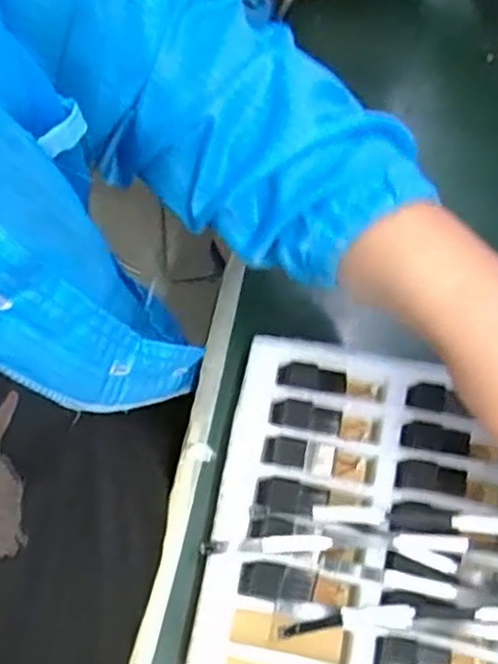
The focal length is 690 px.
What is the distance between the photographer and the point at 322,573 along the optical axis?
0.379 m

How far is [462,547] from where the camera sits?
0.376 m

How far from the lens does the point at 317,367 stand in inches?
17.05

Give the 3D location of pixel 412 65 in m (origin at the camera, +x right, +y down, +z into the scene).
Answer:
(0.131, -0.215, 0.599)

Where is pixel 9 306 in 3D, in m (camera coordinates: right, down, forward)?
(-0.073, -0.007, 0.206)

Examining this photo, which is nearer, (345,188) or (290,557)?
(345,188)

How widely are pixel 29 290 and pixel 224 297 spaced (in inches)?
10.33

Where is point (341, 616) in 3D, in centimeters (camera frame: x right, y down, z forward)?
(4.9, 15.3, 36.3)

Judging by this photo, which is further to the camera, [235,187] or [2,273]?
[235,187]

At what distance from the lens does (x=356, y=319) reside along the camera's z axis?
0.477m

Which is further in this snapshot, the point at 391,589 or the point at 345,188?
the point at 391,589

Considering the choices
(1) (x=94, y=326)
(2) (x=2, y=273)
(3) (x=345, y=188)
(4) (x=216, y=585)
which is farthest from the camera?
(4) (x=216, y=585)

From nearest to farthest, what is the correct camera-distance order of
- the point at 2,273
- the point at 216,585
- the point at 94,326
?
the point at 2,273, the point at 94,326, the point at 216,585

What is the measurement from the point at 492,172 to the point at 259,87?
0.978ft

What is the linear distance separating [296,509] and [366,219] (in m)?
0.165

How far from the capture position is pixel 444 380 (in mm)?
429

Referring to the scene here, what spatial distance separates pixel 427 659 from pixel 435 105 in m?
0.421

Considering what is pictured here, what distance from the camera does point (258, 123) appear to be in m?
0.348

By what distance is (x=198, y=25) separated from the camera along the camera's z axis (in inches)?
14.56

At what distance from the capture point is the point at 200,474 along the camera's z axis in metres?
0.425

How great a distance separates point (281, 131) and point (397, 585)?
9.68 inches

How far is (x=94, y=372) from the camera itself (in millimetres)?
269

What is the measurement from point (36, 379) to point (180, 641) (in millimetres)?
217
